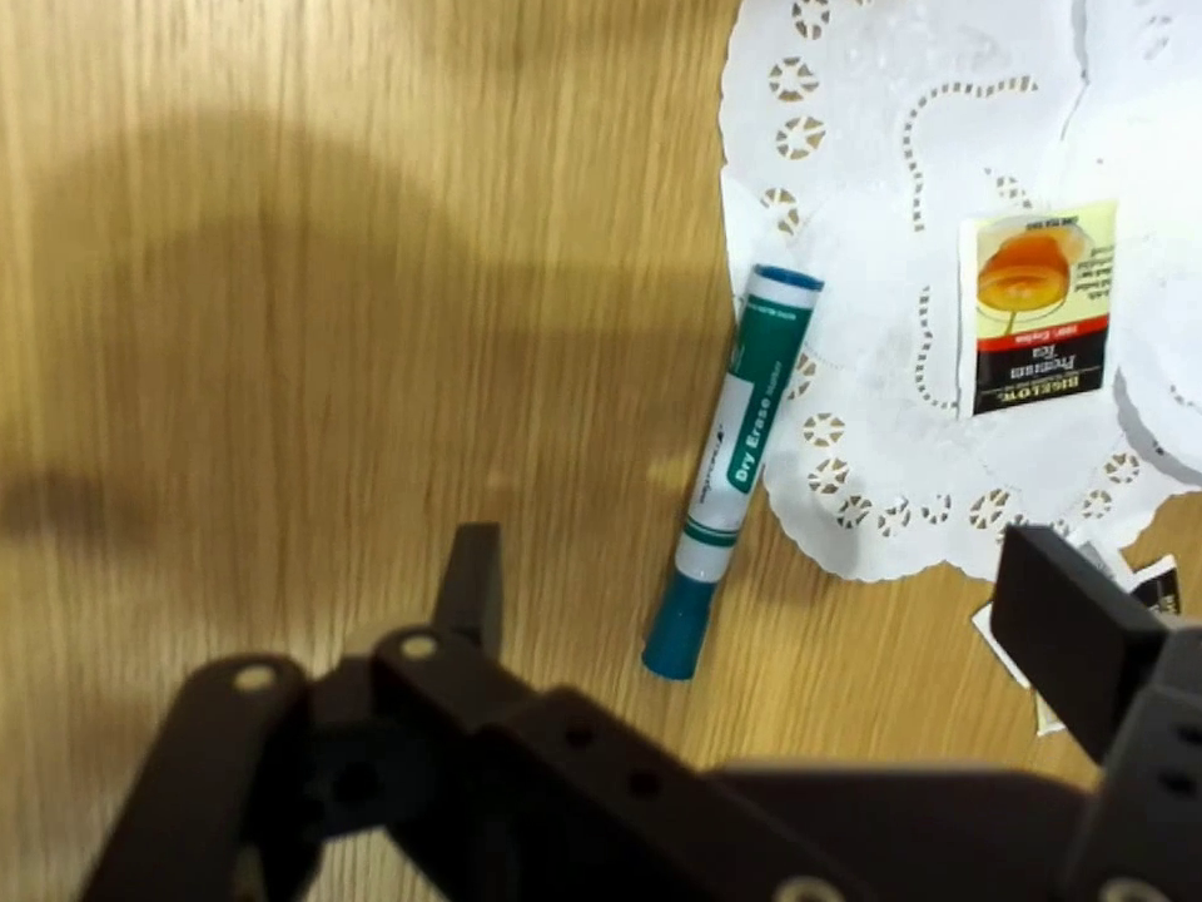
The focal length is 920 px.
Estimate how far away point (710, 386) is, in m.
0.269
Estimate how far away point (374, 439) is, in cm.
25.5
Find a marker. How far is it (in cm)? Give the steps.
Location: (735, 465)
Edge pixels: (655, 674), (788, 270)
Apparent span = √((788 − 655)² + (674 − 270)²) = 425 px
Real span ≈ 12.5 cm
Distance = focal length × real span / apparent span = 920 × 12.5 / 425 = 27.1 cm
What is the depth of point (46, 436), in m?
0.237
